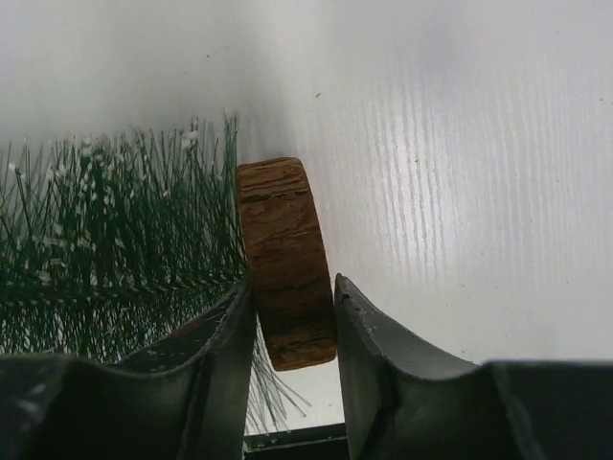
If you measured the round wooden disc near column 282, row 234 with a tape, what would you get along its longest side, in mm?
77 mm
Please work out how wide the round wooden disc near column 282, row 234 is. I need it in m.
0.025 m
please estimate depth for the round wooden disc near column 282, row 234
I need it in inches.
4.9 in
